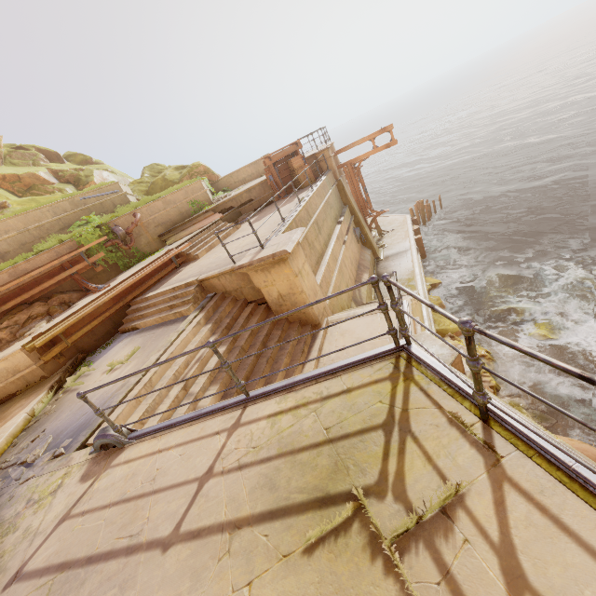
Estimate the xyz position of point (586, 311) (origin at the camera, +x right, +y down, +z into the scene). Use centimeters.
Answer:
(1091, 51, 1128)

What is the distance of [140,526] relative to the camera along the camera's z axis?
304cm

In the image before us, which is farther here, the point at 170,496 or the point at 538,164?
the point at 538,164

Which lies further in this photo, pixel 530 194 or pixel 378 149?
pixel 530 194

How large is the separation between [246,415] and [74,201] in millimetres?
13960

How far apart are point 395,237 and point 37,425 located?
63.8ft

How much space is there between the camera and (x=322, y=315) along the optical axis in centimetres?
827

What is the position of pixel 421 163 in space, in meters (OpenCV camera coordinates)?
(18.98, -20.70, 45.84)

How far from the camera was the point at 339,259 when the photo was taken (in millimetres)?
12555

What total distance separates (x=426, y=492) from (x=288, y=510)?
1.14m

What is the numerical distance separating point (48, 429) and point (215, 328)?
12.4 ft

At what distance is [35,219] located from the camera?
1152cm

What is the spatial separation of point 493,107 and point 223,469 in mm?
80049

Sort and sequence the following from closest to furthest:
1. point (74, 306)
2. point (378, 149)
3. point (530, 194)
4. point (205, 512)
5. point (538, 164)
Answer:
1. point (205, 512)
2. point (74, 306)
3. point (378, 149)
4. point (530, 194)
5. point (538, 164)

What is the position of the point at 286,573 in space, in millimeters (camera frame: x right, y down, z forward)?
(-85, 2002, 2168)

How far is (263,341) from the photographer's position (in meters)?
7.27

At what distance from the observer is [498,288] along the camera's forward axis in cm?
1440

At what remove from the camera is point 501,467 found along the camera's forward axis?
84.4 inches

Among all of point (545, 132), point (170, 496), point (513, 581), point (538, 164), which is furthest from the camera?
point (545, 132)

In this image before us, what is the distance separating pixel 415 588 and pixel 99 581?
2826 mm

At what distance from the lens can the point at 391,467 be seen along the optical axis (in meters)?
2.47

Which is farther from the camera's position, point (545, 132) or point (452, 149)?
point (452, 149)

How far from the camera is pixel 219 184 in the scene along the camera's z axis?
1995 cm
